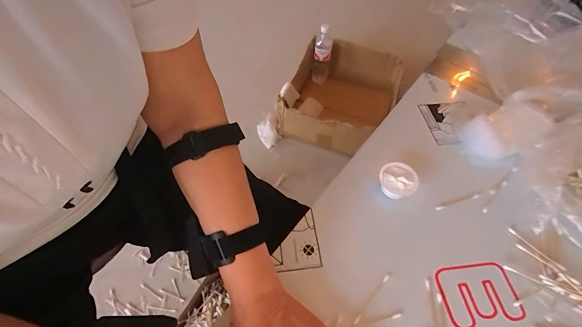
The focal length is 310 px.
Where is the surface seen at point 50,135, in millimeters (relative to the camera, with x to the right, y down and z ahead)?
(-149, -18, 195)

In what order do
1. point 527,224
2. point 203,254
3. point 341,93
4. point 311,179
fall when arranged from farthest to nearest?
point 341,93
point 311,179
point 527,224
point 203,254

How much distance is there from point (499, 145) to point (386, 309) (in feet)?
1.01

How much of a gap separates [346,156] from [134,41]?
808 millimetres

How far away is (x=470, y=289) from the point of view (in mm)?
383

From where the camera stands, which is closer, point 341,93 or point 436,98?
point 436,98

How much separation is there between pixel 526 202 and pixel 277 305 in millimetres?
355

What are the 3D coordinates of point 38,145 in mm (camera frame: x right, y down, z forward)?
(-154, -11, 192)

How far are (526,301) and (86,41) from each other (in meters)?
0.50

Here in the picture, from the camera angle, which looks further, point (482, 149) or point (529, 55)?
point (529, 55)

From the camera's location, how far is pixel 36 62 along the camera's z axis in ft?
0.58

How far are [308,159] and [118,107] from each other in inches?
31.16

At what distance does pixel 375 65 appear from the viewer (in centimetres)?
114.1

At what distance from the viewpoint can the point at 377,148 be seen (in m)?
0.50

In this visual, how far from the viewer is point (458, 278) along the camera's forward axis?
15.30 inches

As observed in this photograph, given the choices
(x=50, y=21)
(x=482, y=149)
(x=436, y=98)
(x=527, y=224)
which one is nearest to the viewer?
(x=50, y=21)

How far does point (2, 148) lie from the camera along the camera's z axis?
0.590 feet

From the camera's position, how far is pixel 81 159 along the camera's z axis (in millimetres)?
215

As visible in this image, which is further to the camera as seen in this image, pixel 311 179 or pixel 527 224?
pixel 311 179

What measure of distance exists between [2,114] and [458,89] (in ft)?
2.08

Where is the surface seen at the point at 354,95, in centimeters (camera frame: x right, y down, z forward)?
(23.8, -25.6, 118.1)

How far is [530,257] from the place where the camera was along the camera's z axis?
0.40 m

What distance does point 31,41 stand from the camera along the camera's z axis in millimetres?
172
